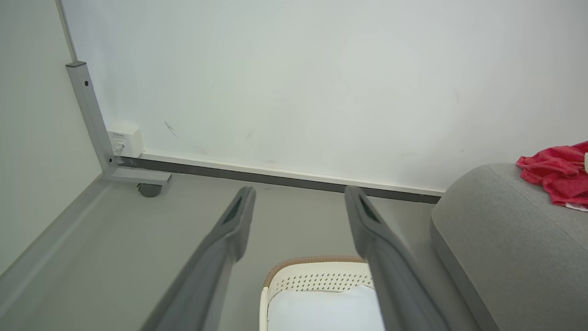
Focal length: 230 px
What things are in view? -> A basket, a grey upholstered piece of furniture, a red cloth, a white wall, a panel on a wheeled metal stand and two gripper fingers.
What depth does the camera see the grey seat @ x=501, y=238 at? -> Estimated at 47.0 centimetres.
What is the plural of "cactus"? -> Cacti or cactuses
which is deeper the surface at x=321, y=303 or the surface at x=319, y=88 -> Looks like the surface at x=319, y=88.
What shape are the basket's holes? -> Small and round
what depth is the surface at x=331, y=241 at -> 69.5 centimetres, roughly.
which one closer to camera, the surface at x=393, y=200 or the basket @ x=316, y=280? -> The basket @ x=316, y=280 is nearer.
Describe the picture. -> A gripper points toward a basket on a grey floor, with a white wall behind and a red cloth lying on grey upholstered furniture to the right.
